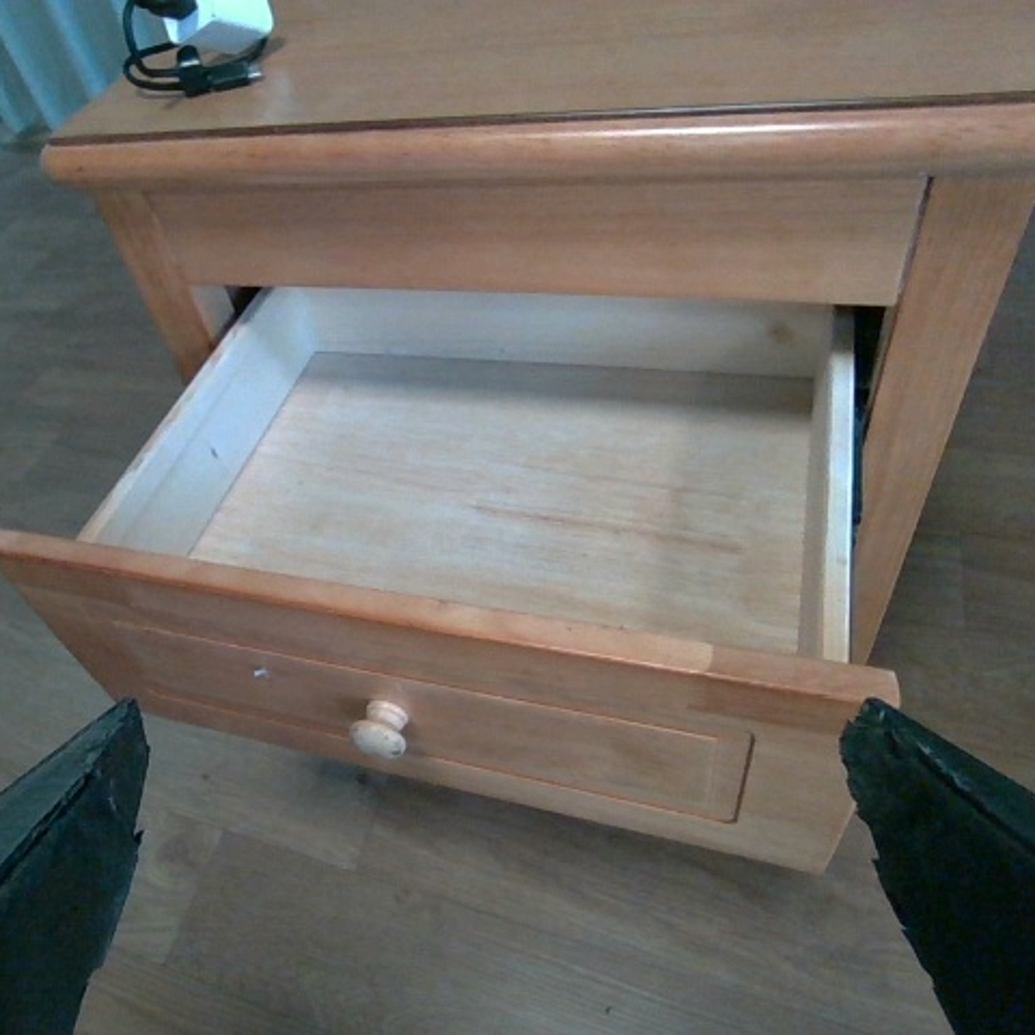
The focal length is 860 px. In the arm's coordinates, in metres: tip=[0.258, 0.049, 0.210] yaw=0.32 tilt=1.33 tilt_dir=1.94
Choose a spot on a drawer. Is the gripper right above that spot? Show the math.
Drawer: at (453, 650)
Spot straight below the gripper: below the picture
Gap right in the picture ≈ -0.027 m
Gap up in the picture ≈ 0.141 m
Picture right, in the arm's axes = (cos(yaw), sin(yaw)) = (cos(0.32), sin(0.32)) = (0.949, 0.315)
Picture up, in the arm's axes = (-sin(yaw), cos(yaw)) = (-0.315, 0.949)
Move = gap right · picture right + gap up · picture up = -0.027 · (0.949, 0.315) + 0.141 · (-0.315, 0.949) = (-0.070, 0.125) m
Target = tip + move = (0.258, 0.049) + (-0.070, 0.125) = (0.188, 0.174) m
Length of the move = √((-0.070)² + 0.125²) = 0.143 m
Lined up (within 0.02 m)? 0.143 ≥ 0.02, so no
